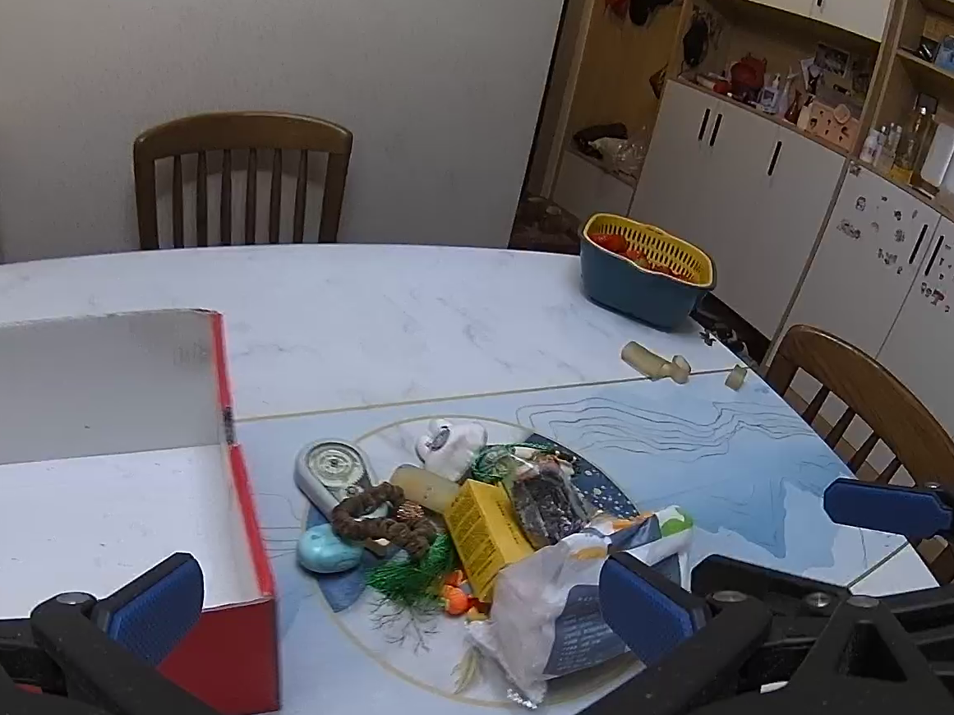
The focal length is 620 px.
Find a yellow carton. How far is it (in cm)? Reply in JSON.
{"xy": [489, 540], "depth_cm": 33.4}
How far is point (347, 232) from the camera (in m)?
1.411
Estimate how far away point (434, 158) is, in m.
1.366
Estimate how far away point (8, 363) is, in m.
0.328
